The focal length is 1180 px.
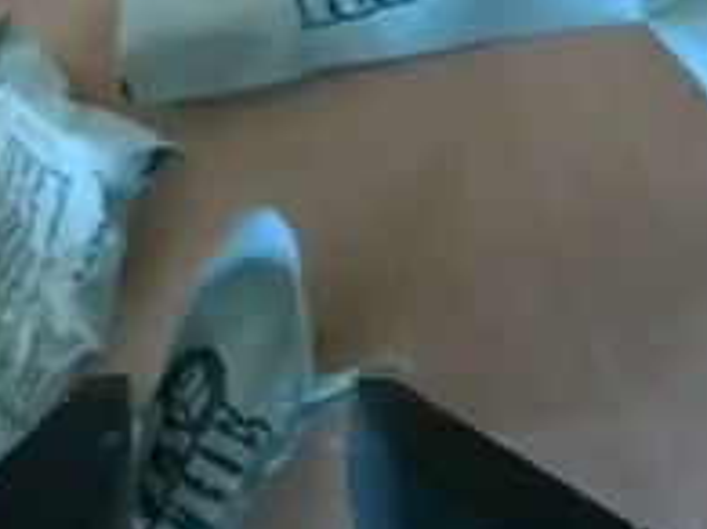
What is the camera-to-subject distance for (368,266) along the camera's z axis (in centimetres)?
11.3

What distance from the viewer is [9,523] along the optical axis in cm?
7.3

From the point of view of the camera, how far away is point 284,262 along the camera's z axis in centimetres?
10.2

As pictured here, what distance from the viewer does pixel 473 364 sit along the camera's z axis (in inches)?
4.44

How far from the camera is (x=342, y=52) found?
0.352 feet

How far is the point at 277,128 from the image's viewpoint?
112 mm

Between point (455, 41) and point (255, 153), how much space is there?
2.1cm

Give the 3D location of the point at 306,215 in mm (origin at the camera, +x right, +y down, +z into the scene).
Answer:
(-5, -5, 113)

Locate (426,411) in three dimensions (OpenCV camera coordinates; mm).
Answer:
(5, 12, 101)

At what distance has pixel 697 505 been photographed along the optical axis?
11.2 centimetres

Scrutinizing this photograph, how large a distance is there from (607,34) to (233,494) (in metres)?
0.052

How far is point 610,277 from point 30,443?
0.054 meters

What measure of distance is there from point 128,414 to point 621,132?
5.0 cm

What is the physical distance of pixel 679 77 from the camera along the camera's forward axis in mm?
107

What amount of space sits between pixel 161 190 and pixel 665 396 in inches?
1.96

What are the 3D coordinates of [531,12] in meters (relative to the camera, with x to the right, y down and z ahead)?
(0.015, -0.022, 0.106)

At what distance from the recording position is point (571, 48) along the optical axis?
0.108 meters

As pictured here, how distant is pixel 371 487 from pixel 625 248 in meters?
0.032
